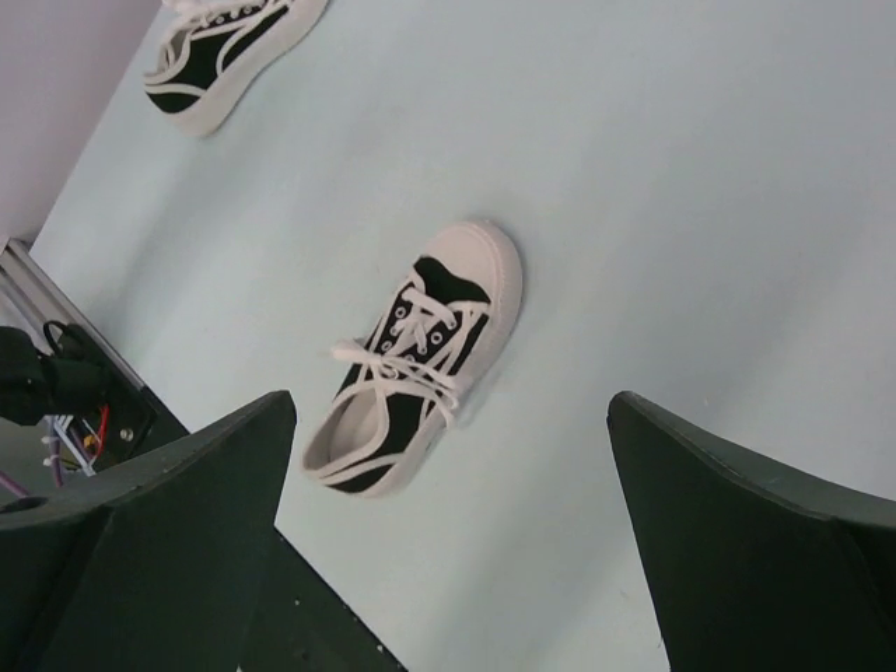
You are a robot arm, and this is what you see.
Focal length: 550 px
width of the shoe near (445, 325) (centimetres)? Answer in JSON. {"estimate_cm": 8.8}
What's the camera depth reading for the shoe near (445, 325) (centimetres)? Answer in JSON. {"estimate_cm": 42.0}
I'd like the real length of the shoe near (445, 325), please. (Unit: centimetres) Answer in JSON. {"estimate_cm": 23.5}
